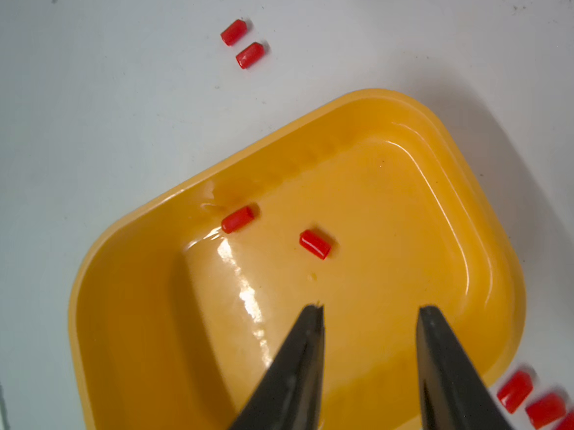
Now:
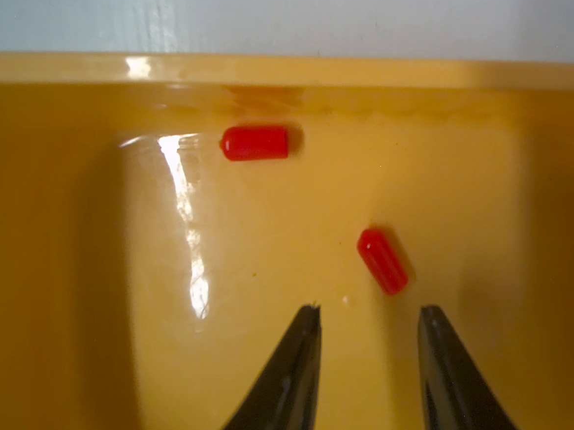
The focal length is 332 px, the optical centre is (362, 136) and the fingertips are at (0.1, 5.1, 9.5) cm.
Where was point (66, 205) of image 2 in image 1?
[166, 291]
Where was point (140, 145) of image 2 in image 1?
[189, 249]
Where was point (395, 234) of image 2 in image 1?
[317, 228]
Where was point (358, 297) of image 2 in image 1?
[314, 271]
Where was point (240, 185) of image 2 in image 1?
[238, 244]
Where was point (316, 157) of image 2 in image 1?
[268, 213]
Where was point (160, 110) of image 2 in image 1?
[190, 222]
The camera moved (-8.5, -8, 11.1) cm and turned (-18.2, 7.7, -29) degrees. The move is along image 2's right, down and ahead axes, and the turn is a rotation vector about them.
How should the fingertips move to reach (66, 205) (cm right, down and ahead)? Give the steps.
Same point in image 1: (166, 291)
Lens distortion: small, but non-square pixels can throw off triangulation
Estimated depth ≈ 11.6 cm
Right of the camera ≈ -10.4 cm
Down from the camera ≈ 2.2 cm
From the fingertips = (right, down, depth) − fingertips = (-10.4, 2.2, 11.6) − (0.1, 5.1, 9.5) = (-10.5, -2.9, 2.1) cm
Between the fingers? no
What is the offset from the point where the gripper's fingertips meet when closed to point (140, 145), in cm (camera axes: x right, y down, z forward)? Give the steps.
Same point in image 1: (189, 249)
Lens distortion: small, but non-square pixels can throw off triangulation
Estimated depth ≈ 12.4 cm
Right of the camera = (x − centre x) × depth ÷ focal length = (140 − 362) × 12.4 ÷ 332 = -8.3 cm
Down from the camera = (y − centre y) × depth ÷ focal length = (145 − 136) × 12.4 ÷ 332 = 0.3 cm
From the fingertips = (right, down, depth) − fingertips = (-8.3, 0.3, 12.4) − (0.1, 5.1, 9.5) = (-8.4, -4.8, 2.9) cm
Between the fingers? no
